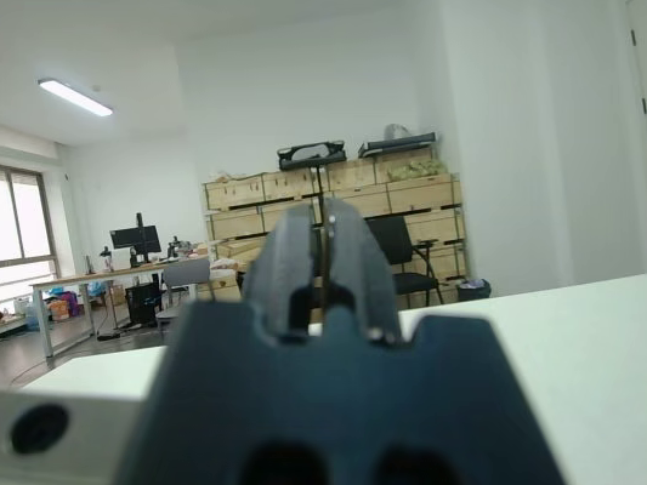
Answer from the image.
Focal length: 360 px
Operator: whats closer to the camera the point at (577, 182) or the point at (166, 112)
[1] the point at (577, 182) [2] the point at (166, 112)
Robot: [1]
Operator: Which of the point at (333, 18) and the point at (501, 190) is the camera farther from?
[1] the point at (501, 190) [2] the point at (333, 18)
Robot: [2]
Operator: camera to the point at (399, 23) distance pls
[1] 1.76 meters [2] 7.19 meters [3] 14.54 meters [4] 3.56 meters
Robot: [4]
